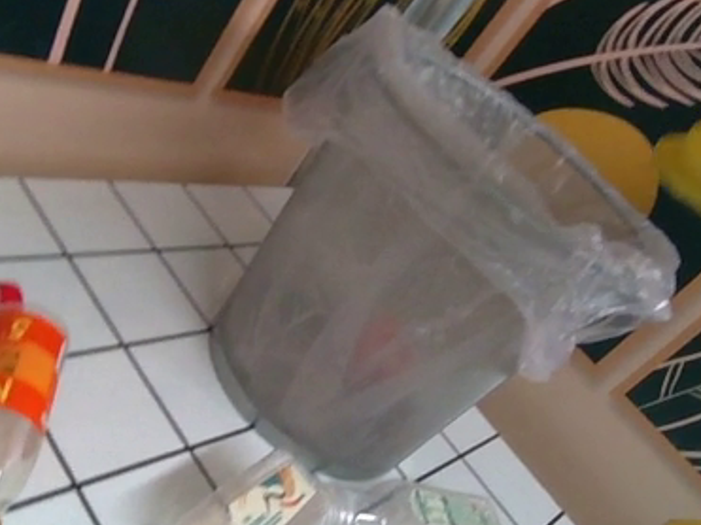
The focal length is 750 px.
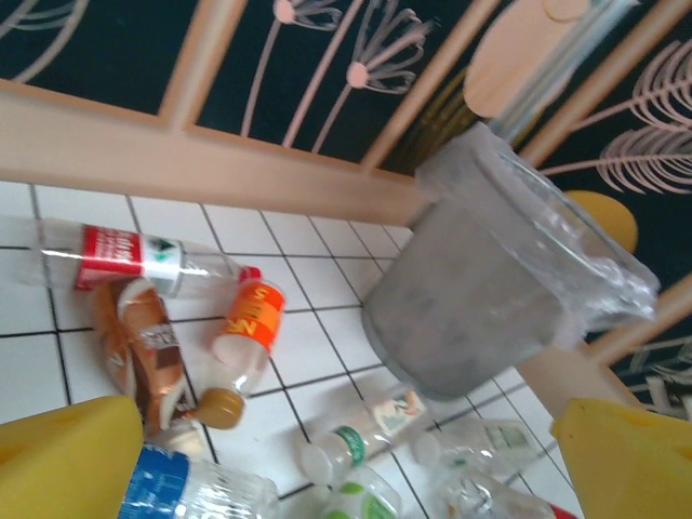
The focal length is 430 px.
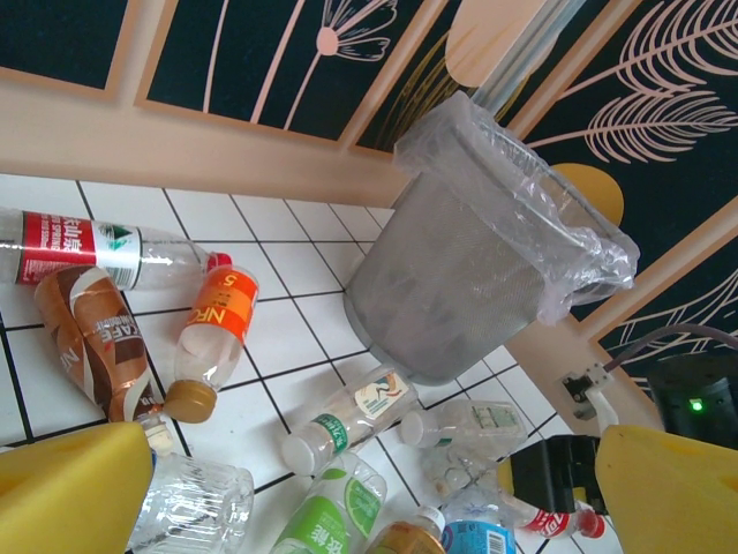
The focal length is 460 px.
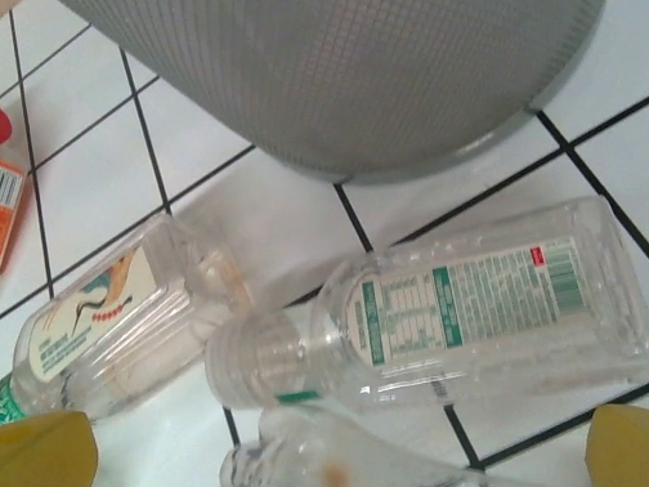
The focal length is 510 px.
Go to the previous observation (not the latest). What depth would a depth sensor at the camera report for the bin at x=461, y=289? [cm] 51.6
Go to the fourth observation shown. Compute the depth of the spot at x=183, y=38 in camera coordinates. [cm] 16.2
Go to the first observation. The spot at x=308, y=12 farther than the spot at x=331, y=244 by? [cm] 23.4
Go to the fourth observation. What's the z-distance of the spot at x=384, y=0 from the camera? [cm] 14.2
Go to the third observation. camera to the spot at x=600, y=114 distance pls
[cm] 75.4
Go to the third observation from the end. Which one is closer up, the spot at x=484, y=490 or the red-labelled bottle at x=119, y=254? red-labelled bottle at x=119, y=254
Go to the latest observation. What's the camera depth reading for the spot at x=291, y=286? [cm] 25.9
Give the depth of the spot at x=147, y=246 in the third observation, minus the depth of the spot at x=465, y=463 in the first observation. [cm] -31.9
